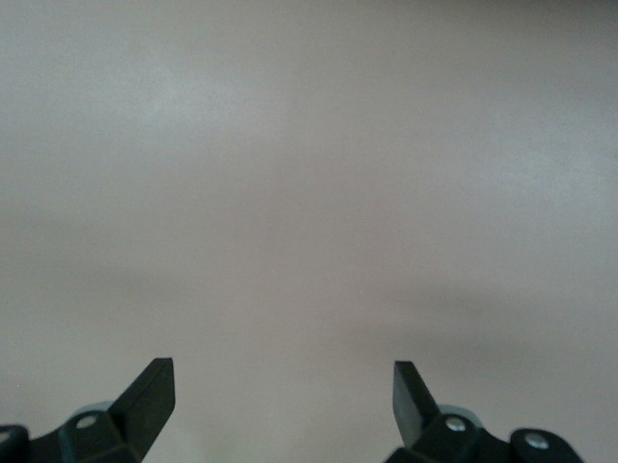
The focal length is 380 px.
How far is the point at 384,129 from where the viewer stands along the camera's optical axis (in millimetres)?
519

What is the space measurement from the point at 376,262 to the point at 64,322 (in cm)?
49.7

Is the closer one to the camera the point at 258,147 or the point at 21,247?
the point at 258,147

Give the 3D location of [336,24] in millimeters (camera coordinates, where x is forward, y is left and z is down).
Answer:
(501, -34, -282)

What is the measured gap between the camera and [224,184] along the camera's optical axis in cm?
54.1

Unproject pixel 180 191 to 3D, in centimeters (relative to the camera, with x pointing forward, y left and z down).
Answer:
(54.6, 19.2, -6.1)

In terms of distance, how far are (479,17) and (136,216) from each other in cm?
55.3

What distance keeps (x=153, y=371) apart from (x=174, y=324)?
476 millimetres

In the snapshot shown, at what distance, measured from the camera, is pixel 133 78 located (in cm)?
52.5

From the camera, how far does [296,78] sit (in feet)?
1.688

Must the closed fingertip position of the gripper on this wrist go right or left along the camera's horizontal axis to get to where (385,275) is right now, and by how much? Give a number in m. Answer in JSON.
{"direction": "right", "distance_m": 0.120}

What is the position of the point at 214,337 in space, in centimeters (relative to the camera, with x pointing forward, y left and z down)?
(57.8, 15.0, 16.1)

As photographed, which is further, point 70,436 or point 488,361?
point 488,361

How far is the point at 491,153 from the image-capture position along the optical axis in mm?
516

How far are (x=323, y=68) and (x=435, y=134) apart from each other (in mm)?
180

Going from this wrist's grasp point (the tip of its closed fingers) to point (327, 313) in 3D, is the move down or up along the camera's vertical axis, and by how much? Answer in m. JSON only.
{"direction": "down", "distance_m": 0.062}

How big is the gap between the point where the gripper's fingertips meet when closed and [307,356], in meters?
0.431

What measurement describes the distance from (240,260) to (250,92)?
0.242 metres

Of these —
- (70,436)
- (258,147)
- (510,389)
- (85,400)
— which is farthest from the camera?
(85,400)

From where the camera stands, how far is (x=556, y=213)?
52.4cm

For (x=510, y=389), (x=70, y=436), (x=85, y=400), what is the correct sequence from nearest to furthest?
1. (x=70, y=436)
2. (x=510, y=389)
3. (x=85, y=400)

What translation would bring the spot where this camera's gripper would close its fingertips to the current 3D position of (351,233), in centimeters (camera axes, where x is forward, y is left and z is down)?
(37.9, -6.8, -5.8)

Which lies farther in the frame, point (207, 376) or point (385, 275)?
point (207, 376)

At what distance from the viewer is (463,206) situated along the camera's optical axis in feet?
1.736

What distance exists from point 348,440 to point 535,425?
0.949 feet

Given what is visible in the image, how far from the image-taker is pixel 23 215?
0.562m

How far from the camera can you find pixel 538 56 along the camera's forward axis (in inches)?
19.48
